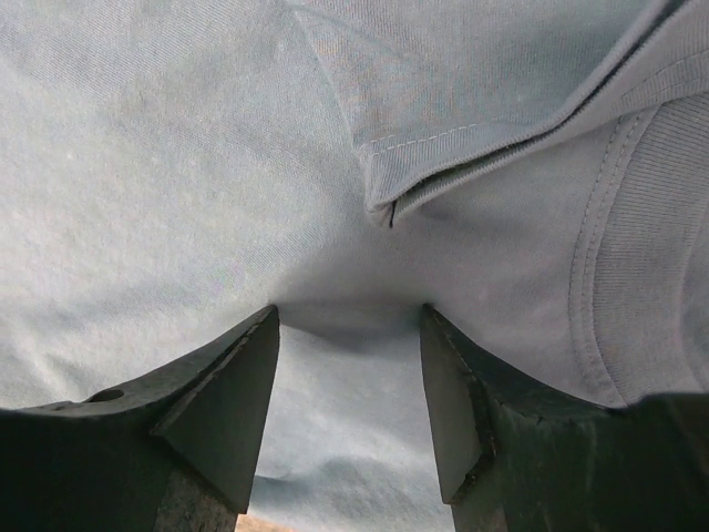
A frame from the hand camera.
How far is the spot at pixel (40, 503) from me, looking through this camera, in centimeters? Around 5 centimeters
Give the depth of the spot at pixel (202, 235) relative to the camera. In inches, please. Around 6 inches
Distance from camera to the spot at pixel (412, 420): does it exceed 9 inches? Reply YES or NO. NO
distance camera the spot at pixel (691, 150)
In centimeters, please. Around 11 centimeters
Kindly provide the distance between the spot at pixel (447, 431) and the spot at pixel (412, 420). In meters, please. Around 0.07 meters
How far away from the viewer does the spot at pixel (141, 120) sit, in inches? Around 5 inches
